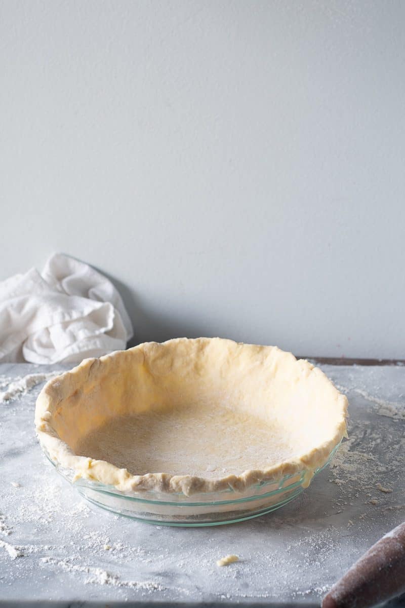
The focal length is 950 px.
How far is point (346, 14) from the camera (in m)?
1.11
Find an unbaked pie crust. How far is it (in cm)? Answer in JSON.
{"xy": [191, 416], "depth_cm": 86.9}
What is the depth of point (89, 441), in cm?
80.5
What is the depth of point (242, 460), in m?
0.78
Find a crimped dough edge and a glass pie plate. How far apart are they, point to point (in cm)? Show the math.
Crimped dough edge: pixel (163, 478), depth ≈ 66.8 cm
Glass pie plate: pixel (193, 503), depth ≈ 67.8 cm
Gap in the image plane ≈ 2.9 cm
Depth gap = 67.8 - 66.8 = 1.0 cm
Straight-line distance = √(gap in the image plane² + depth gap²) = √(2.9² + 1.0²) = 3.1 cm
